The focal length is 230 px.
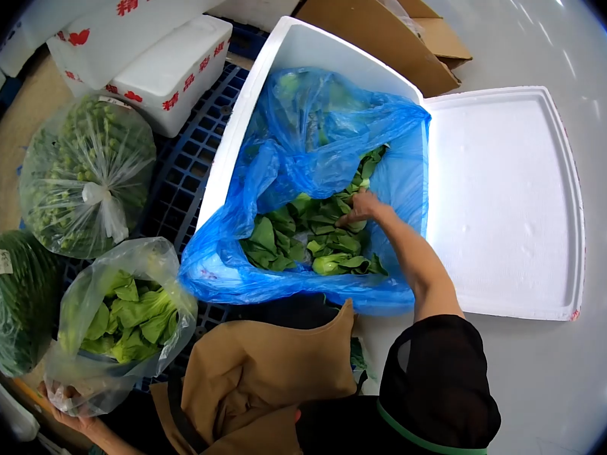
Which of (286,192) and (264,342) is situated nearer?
(264,342)

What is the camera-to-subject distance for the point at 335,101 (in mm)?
527

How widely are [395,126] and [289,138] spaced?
28.4 centimetres

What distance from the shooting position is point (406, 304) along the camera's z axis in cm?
44.9

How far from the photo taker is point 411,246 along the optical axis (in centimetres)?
39.1

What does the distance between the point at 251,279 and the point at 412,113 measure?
0.55 meters

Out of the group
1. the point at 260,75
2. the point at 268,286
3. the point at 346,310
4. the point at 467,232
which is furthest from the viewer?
the point at 467,232

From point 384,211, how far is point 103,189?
588 mm

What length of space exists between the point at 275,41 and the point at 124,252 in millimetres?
498

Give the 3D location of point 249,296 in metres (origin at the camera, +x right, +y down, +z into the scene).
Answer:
(-0.070, 0.088, 0.283)

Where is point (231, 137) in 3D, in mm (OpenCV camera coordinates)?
(-107, -134, 319)

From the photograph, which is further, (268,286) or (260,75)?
(260,75)

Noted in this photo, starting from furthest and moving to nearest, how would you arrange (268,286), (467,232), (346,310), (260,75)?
(467,232), (260,75), (268,286), (346,310)

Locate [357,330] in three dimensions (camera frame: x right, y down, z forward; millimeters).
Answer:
(212, 407, 844)

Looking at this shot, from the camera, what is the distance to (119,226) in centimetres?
37.7

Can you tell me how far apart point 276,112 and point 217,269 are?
14.02 inches

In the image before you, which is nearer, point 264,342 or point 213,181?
point 264,342

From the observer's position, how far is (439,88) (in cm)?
68.1

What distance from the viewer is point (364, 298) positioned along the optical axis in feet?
1.24

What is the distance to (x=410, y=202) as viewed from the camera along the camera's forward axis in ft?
1.64

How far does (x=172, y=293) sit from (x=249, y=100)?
37.6 centimetres

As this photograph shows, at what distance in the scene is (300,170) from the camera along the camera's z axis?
16.31 inches

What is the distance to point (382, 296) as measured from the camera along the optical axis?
15.38 inches
